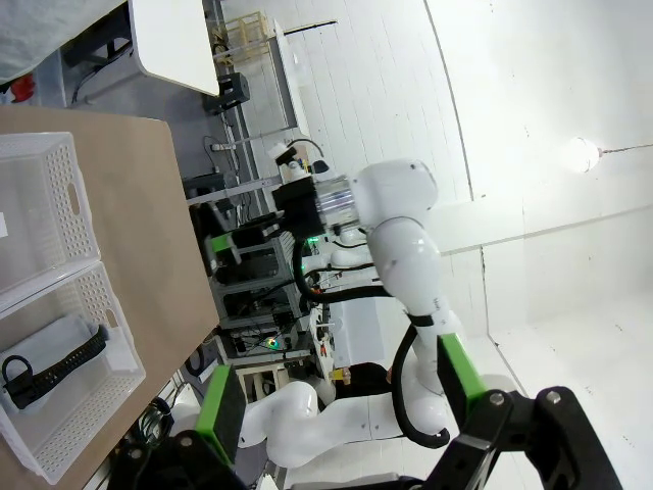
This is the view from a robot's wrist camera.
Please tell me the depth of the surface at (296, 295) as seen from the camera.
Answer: 248 centimetres
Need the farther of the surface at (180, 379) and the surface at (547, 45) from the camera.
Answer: the surface at (547, 45)
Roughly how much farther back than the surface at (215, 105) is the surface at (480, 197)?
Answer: 84 centimetres
